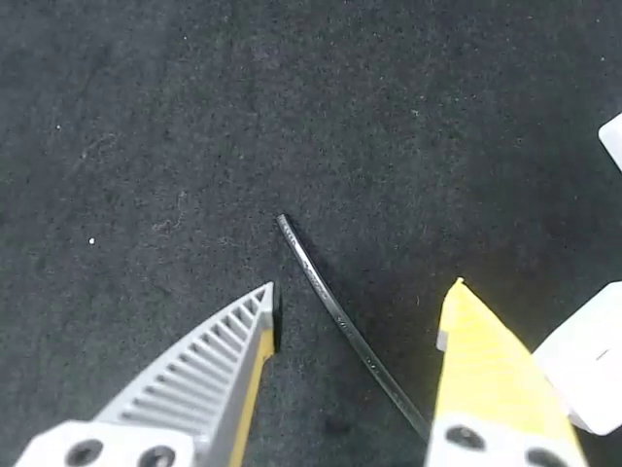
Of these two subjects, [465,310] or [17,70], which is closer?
[465,310]

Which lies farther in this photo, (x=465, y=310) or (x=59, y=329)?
(x=59, y=329)

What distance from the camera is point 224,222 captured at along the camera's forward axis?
17.1 cm

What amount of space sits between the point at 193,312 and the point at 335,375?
0.057 metres

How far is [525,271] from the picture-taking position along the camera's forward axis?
164 millimetres

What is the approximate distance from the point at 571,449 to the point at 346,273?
0.330 ft

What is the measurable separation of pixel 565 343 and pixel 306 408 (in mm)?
92

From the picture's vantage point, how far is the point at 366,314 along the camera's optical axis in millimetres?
164

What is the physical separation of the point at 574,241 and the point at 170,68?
0.563ft

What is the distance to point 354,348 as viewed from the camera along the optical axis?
0.162m

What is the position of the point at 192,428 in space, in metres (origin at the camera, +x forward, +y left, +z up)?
(0.080, 0.019, -0.036)

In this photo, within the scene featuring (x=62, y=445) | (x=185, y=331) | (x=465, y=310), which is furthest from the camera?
(x=185, y=331)

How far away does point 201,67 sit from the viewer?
0.597ft

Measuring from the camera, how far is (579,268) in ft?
0.537

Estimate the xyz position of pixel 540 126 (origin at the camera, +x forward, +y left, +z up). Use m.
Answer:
(0.173, -0.093, 0.039)

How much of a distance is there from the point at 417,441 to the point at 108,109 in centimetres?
17.3

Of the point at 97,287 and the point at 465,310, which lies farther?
the point at 97,287

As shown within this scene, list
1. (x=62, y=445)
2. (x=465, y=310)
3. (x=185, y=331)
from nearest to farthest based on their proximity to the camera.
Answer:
(x=62, y=445) → (x=465, y=310) → (x=185, y=331)

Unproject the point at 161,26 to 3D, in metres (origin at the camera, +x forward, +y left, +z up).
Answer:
(0.186, 0.058, 0.084)

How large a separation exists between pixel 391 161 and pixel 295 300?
6.5 centimetres

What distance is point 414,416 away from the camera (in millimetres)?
158

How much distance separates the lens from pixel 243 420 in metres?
0.097

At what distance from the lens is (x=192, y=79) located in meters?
0.181
